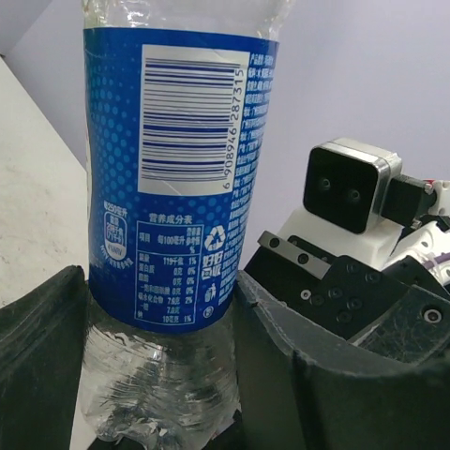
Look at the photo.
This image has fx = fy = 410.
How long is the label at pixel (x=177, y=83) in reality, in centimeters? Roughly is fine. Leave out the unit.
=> 8
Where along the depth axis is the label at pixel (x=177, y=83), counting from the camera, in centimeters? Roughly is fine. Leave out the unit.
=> 9
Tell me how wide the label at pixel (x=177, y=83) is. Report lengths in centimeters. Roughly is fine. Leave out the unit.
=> 4
